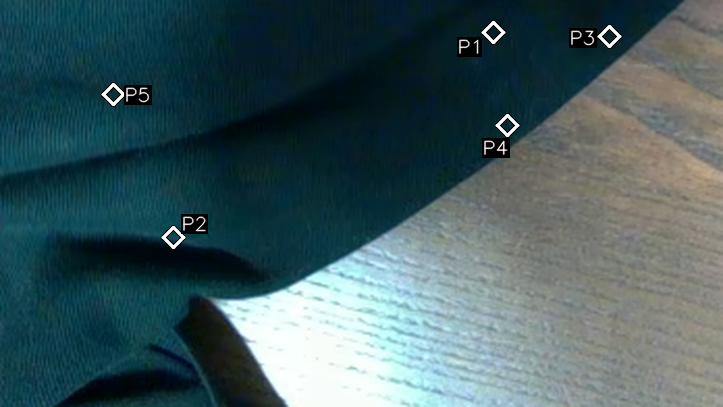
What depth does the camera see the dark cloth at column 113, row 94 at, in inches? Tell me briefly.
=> Close to 6.6 inches.
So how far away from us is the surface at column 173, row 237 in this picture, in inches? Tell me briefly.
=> 7.0 inches from the camera.
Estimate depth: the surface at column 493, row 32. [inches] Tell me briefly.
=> That's 6.9 inches.
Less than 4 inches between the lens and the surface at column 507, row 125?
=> no
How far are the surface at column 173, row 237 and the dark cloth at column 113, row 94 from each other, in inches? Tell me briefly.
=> They're about 1.5 inches apart.
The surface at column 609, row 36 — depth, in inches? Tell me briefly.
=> Around 6.9 inches.
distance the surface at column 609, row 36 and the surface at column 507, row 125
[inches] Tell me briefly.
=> The distance is about 1.4 inches.
